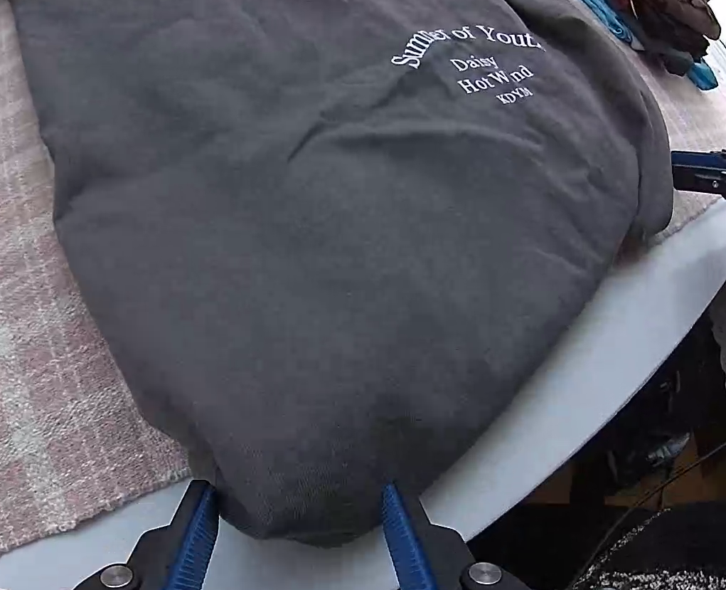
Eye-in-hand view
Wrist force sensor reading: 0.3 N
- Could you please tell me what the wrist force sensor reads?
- It reads 0.3 N.
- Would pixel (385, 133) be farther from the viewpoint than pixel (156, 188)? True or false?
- True.
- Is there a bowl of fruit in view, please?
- No, there is no bowl of fruit in view.
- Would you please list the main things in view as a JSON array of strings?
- ["dark grey garment with white lettering", "pink and white checked cloth", "white table surface", "blue and black gripper fingers", "second gripper at the right edge", "pile of dark and blue fabric", "cable"]
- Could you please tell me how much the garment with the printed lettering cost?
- I'm sorry, but I can't tell its price from the photo.
